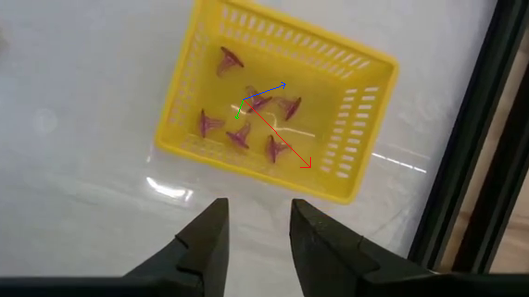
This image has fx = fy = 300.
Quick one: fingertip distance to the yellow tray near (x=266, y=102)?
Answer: 0.171 metres
